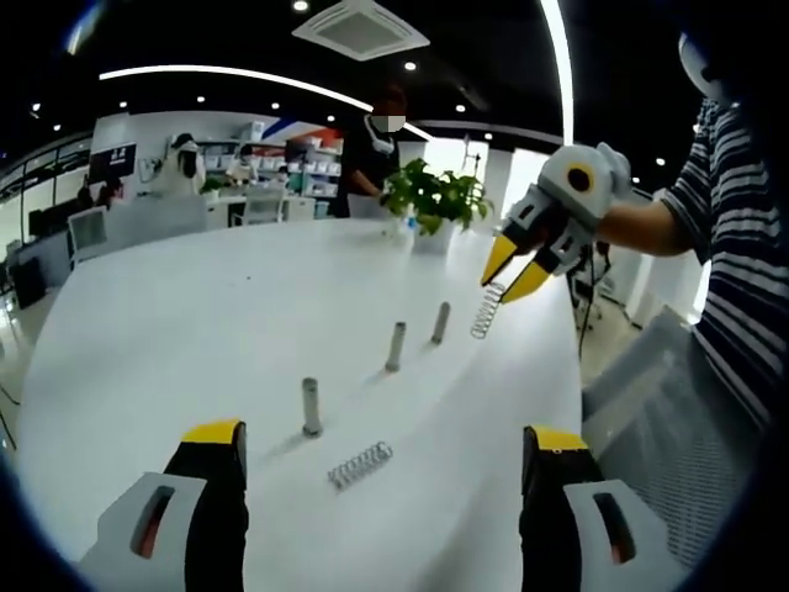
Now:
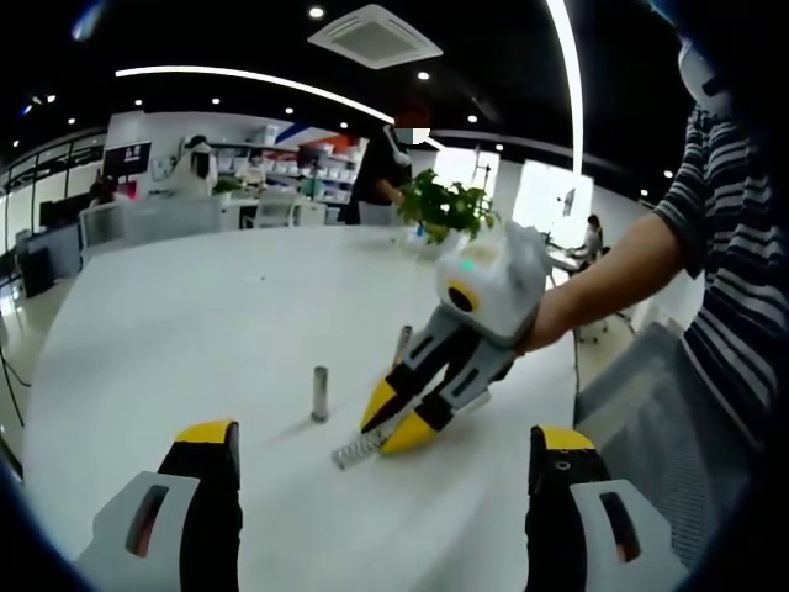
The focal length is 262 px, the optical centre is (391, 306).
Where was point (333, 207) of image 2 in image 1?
[322, 201]
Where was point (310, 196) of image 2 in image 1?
[298, 191]
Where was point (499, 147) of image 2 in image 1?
[489, 136]
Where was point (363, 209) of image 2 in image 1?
[352, 201]
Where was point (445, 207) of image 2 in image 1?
[437, 197]
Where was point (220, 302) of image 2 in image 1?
[205, 306]
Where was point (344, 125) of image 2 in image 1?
[331, 118]
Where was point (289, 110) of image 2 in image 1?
[275, 105]
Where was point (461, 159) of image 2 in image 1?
[450, 148]
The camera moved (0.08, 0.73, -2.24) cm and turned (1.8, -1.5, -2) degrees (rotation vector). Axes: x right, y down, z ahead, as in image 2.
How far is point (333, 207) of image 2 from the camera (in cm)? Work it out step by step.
Match in image 1: (322, 201)
Lens distortion: too large to triangulate
Depth ≈ 423.8 cm
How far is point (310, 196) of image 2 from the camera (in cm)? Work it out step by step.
Match in image 1: (298, 191)
Lens distortion: too large to triangulate
Depth ≈ 362.8 cm
